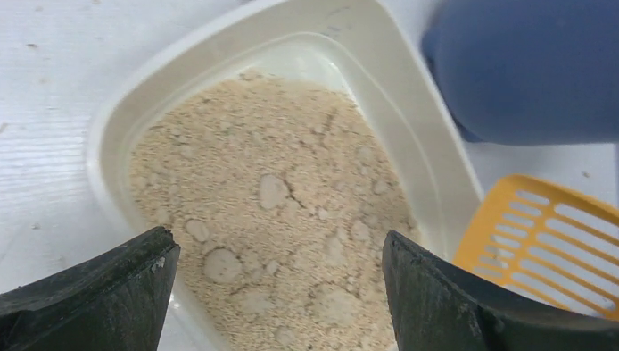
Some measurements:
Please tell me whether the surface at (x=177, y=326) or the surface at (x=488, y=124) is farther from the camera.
That's the surface at (x=488, y=124).
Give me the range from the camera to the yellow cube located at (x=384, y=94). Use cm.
I can't find the yellow cube in this picture.
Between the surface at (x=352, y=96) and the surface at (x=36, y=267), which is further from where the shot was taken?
The surface at (x=352, y=96) is further away.
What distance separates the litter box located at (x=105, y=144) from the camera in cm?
Maybe 22.4 cm.
